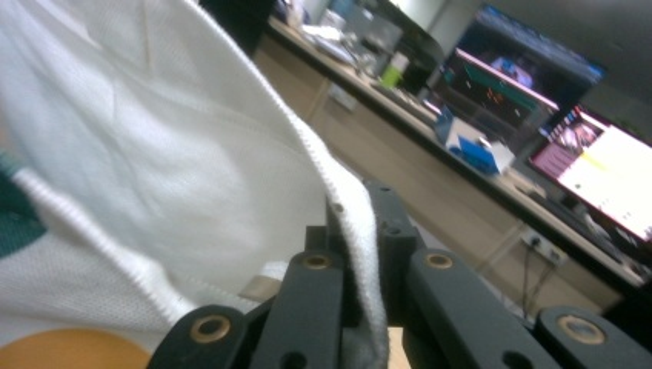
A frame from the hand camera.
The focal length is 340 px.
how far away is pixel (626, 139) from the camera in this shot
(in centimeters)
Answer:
154.8 centimeters
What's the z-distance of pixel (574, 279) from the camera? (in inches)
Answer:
56.6 inches
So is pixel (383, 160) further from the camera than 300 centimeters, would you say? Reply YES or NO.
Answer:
NO
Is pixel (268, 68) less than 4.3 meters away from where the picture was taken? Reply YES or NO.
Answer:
YES
